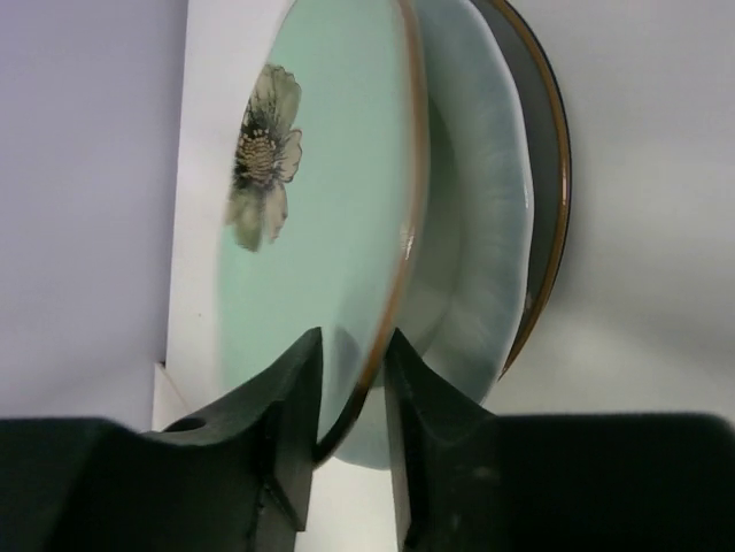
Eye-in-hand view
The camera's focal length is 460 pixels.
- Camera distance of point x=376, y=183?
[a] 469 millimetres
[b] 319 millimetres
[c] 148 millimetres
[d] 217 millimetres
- [c] 148 millimetres
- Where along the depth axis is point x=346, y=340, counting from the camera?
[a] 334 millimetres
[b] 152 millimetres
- [b] 152 millimetres
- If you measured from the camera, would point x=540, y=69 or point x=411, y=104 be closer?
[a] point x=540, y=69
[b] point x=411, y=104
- [b] point x=411, y=104
